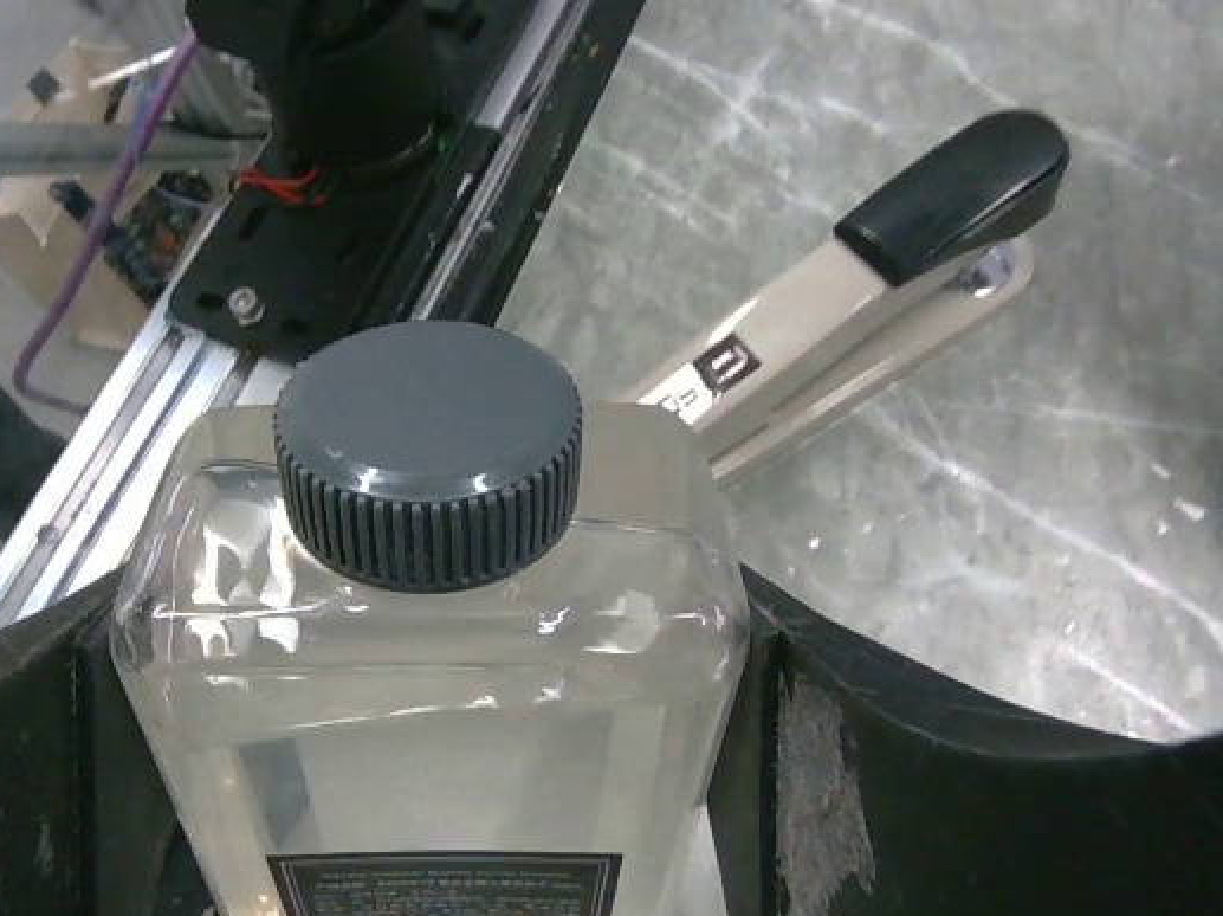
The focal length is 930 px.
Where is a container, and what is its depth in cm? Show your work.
Location: (431, 607)
Opposite edges: (121, 672), (739, 672)
Apparent size = 739 − 121 = 618 px
Physical size ≈ 6.6 cm
Depth = focal length × physical size / apparent size = 930 × 6.6 / 618 = 9.9 cm
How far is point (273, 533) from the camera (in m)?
0.10
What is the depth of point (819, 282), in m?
0.25
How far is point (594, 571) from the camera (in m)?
0.10
